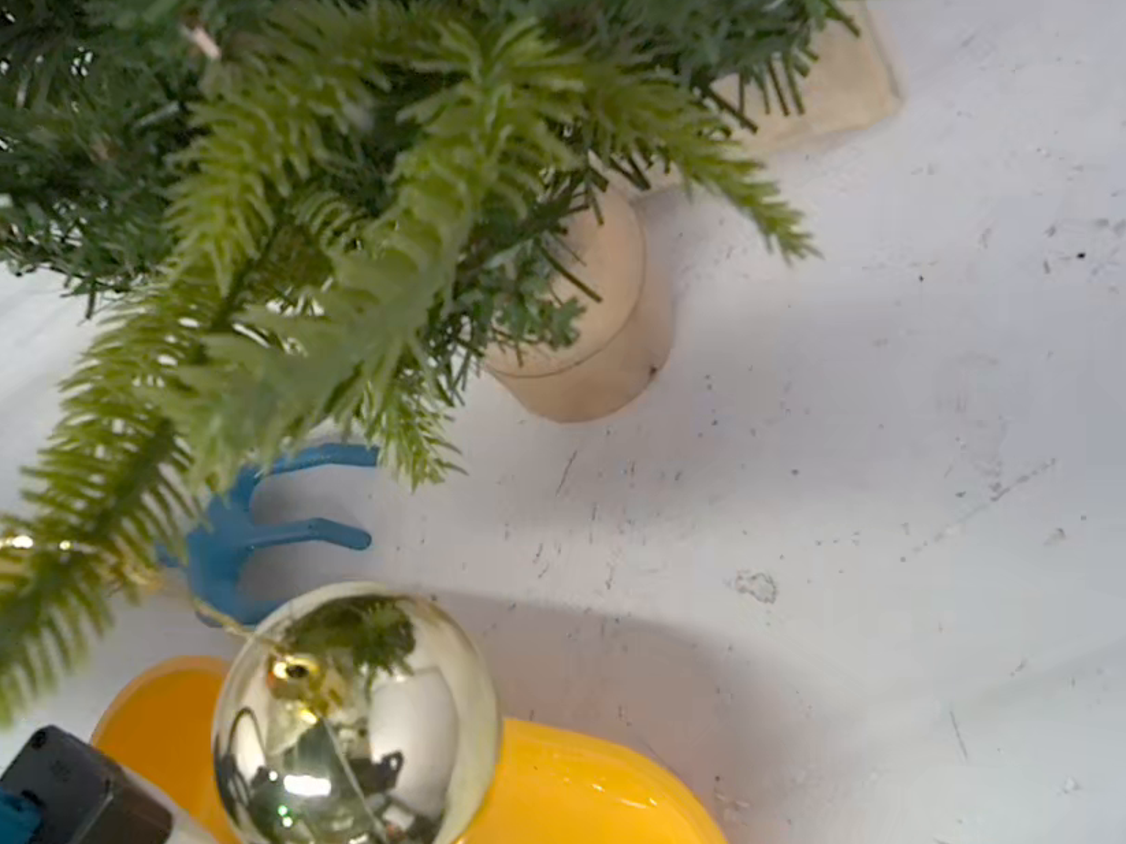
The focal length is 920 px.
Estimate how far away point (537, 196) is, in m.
0.142
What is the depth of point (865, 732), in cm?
30.1
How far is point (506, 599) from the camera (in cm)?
36.7
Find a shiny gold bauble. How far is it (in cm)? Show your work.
Position in the image: (359, 710)
Endpoints: (228, 673), (481, 800)
Size in the image = √((481 − 228)² + (800 − 673)²) = 283 px
Actual size ≈ 5.9 cm
Distance from the camera = focal length × actual size ÷ size in the image = 920 × 5.9 ÷ 283 = 19.2 cm
